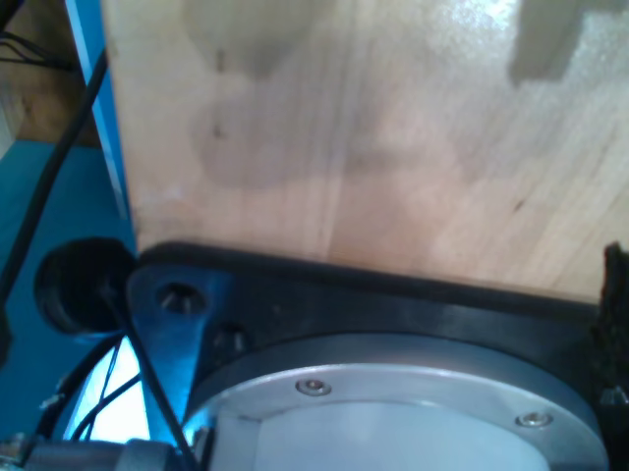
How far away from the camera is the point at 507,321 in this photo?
0.136 meters

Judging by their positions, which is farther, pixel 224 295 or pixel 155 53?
pixel 224 295

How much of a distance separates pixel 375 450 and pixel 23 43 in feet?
3.512

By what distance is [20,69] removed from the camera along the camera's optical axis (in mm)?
1061

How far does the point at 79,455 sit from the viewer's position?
0.150 m

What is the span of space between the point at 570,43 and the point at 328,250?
0.063 meters

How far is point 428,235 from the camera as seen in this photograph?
127mm

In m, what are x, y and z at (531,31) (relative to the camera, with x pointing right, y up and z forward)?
(0.034, 0.032, 0.093)

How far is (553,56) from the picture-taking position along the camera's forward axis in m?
0.096

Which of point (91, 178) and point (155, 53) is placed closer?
point (155, 53)

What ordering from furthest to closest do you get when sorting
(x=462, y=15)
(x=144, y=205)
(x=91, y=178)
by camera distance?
(x=91, y=178) > (x=144, y=205) > (x=462, y=15)

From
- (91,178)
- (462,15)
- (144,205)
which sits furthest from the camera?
(91,178)

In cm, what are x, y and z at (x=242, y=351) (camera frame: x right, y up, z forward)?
(-1.7, -2.7, 14.5)

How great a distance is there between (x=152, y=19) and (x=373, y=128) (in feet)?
0.136

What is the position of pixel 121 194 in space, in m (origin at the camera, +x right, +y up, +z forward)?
(-0.334, 0.078, 1.052)

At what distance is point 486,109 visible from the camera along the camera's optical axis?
0.104 m

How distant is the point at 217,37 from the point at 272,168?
0.028 metres

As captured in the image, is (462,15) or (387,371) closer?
(462,15)

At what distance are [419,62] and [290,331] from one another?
0.072 metres

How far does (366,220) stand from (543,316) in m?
0.047

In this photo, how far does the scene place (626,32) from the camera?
3.63 inches

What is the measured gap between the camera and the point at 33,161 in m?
1.183

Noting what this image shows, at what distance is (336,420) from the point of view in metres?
0.139
